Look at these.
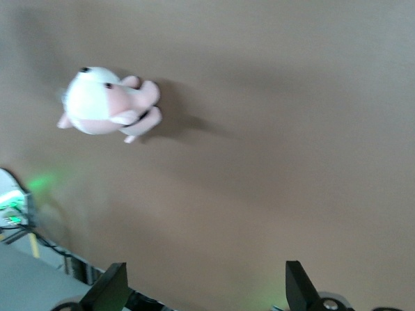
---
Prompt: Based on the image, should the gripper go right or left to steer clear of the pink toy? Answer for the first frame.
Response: right

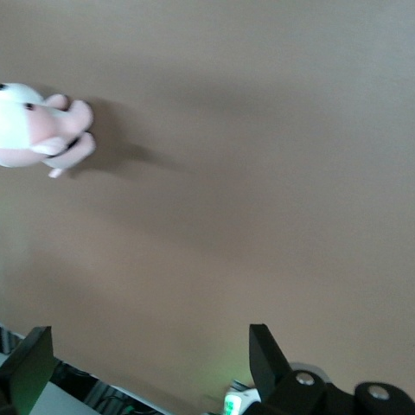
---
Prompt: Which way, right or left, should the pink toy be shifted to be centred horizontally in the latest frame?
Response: right

